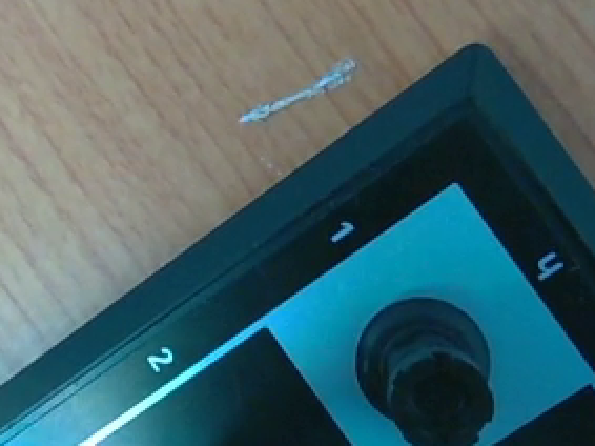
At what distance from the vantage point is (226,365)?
116 millimetres

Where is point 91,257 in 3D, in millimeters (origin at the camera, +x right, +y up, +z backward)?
(-34, -6, -133)

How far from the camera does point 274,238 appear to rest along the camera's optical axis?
11.5 cm

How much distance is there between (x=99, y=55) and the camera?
0.13 metres

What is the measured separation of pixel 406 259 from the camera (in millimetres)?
114

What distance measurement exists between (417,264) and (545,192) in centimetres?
1.9

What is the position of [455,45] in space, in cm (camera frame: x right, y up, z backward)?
(2.4, 2.7, -12.9)

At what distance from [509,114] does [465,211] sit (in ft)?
0.05

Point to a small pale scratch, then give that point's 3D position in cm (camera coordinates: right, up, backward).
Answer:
(299,95), at (0.0, 2.0, -13.1)

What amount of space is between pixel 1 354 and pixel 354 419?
0.06m

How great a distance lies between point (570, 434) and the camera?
0.11m

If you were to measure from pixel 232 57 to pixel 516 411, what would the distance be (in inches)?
2.65

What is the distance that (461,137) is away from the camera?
4.48 inches

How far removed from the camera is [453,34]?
129 millimetres

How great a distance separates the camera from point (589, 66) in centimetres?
12.9
